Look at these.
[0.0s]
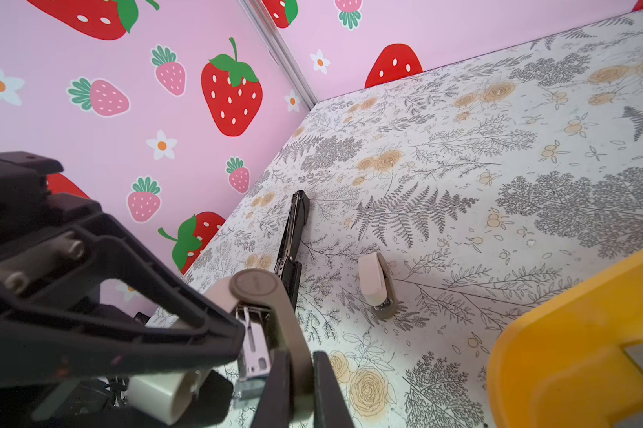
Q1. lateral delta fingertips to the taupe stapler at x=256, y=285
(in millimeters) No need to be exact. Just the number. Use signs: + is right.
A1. -20

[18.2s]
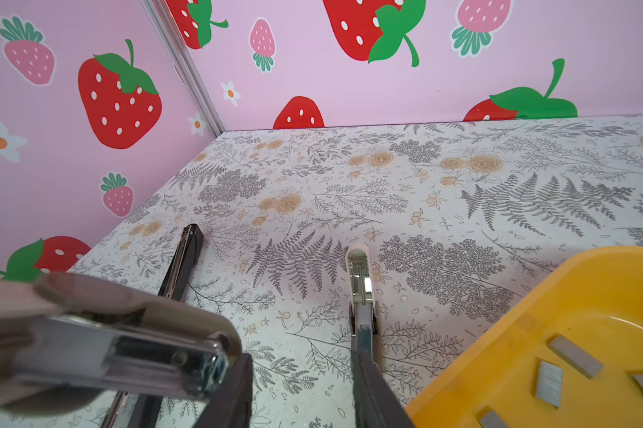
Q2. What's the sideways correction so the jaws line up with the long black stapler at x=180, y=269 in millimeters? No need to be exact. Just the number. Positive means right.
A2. -166

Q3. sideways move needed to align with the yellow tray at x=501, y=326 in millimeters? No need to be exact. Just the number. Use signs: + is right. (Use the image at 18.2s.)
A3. +129

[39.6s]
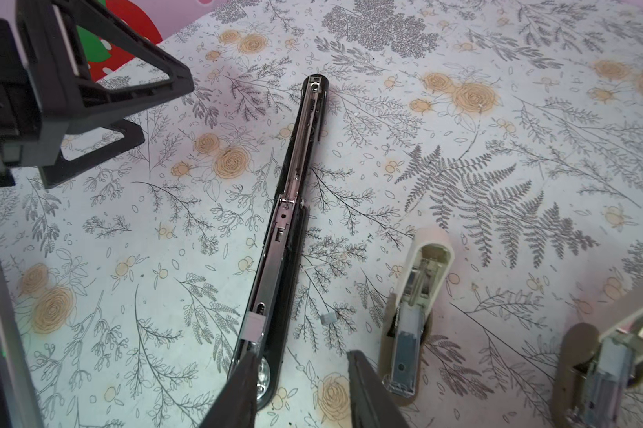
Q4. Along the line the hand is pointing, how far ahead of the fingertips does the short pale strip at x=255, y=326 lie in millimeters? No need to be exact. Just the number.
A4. 69

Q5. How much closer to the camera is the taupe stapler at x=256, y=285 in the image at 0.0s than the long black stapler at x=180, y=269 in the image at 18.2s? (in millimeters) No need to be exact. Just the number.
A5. 244

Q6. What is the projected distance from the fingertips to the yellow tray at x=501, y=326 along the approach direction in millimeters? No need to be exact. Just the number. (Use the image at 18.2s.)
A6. 59

